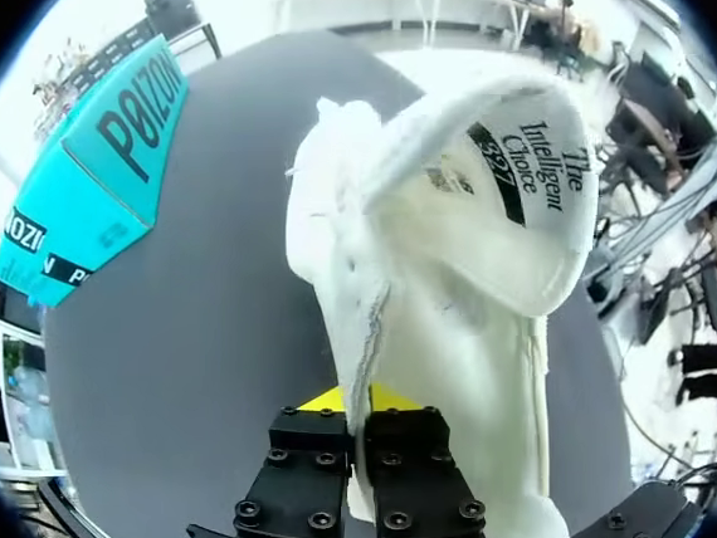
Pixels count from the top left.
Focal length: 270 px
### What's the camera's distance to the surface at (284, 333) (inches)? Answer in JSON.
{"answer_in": 7.1}

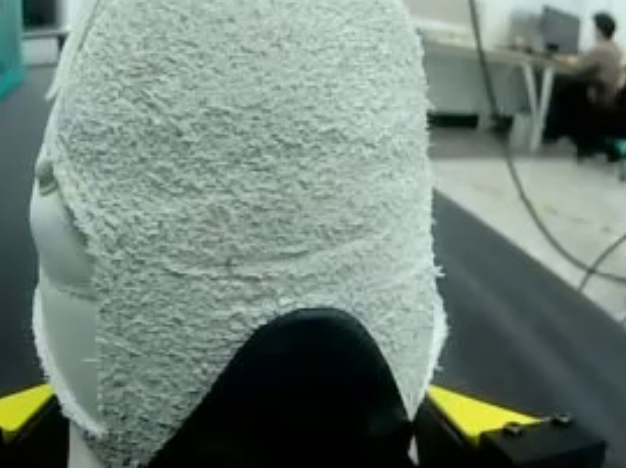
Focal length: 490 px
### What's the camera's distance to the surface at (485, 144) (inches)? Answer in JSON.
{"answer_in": 142.1}

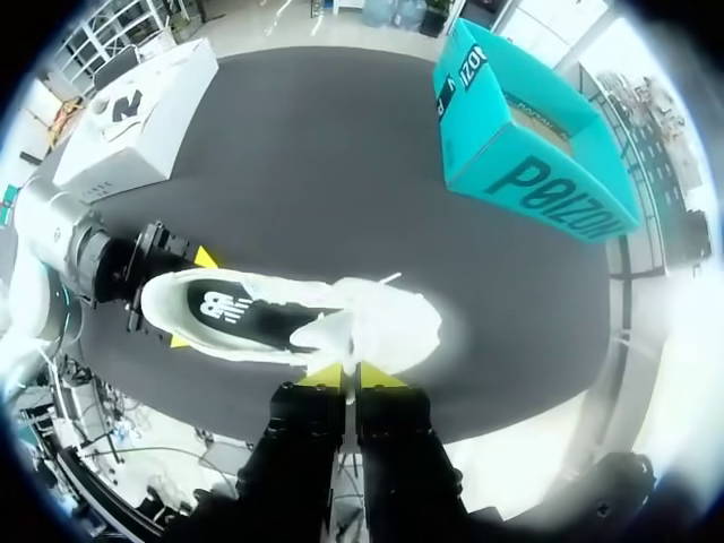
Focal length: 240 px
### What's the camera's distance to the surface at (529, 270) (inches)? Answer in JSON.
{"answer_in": 11.9}

